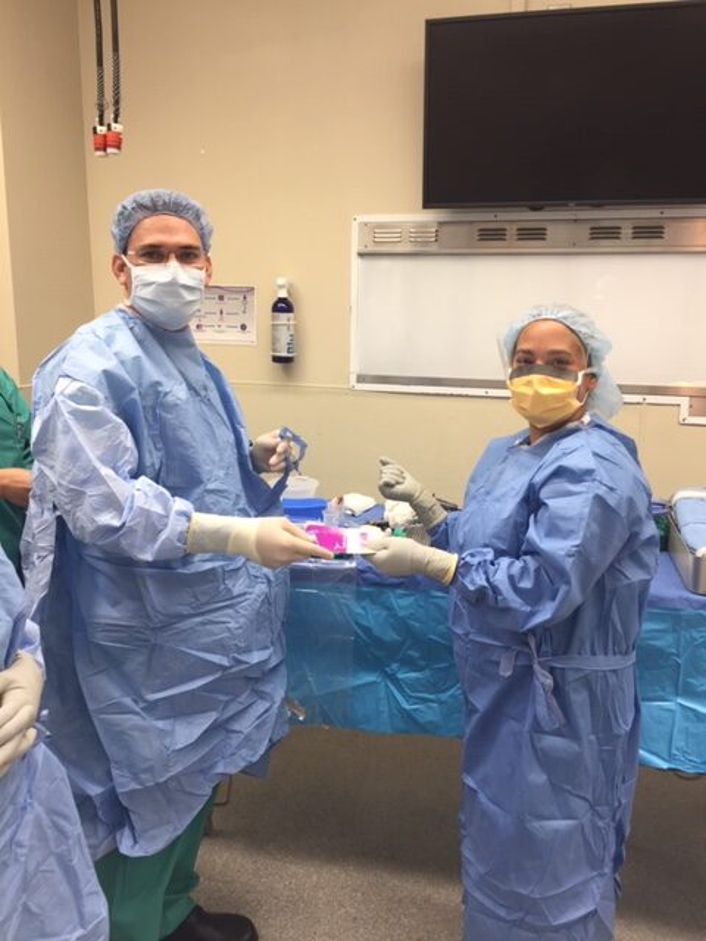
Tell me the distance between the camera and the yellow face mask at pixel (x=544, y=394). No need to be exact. Approximately 6 ft.
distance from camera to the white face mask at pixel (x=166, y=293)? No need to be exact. Approximately 7 ft.
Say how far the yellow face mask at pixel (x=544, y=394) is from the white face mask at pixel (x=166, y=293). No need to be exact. Approximately 3 ft.
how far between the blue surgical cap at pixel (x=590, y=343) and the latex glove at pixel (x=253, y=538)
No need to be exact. Approximately 3 ft.
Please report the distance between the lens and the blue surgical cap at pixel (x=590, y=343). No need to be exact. Approximately 7 ft.
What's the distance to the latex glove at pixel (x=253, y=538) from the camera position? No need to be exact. Approximately 6 ft.
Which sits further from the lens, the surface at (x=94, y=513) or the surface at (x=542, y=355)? The surface at (x=542, y=355).
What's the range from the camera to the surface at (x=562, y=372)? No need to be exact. Approximately 7 ft.
